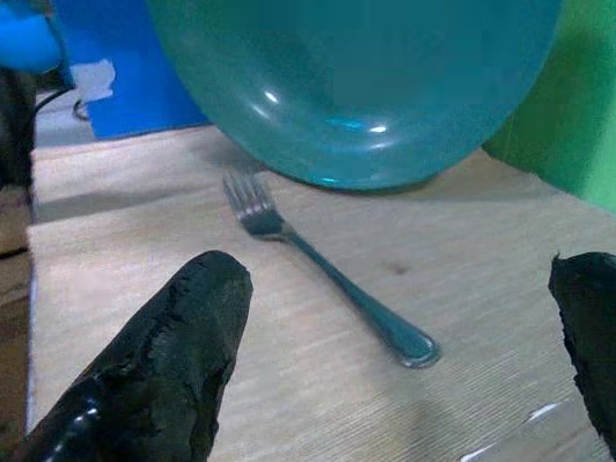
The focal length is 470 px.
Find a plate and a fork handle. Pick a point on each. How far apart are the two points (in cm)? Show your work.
Plate: pixel (361, 72), depth ≈ 32.7 cm
Fork handle: pixel (408, 343), depth ≈ 20.1 cm
Offset in the image plane ≈ 15.9 cm
Depth offset = 32.7 - 20.1 = 12.6 cm
Straight-line distance = √(offset in the image plane² + depth offset²) = √(15.9² + 12.6²) = 20.3 cm
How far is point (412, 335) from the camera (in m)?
0.20
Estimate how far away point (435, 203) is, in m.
0.30
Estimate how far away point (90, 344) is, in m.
0.20
